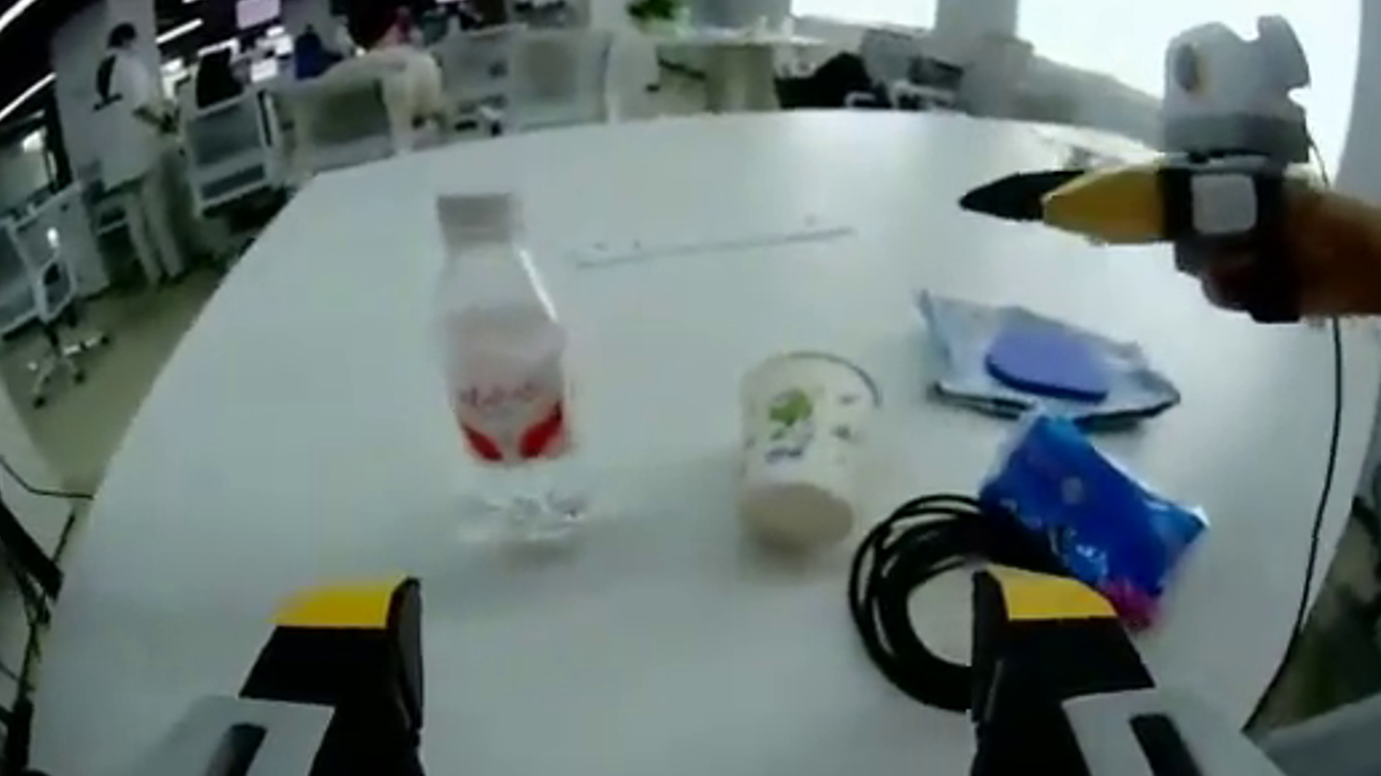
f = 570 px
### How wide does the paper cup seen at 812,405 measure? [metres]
That'd be about 0.056m.

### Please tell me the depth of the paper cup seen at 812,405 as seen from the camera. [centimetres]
It's 26.6cm away.

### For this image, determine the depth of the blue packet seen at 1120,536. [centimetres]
Around 22.4cm.

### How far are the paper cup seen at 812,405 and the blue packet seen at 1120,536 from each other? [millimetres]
~194mm

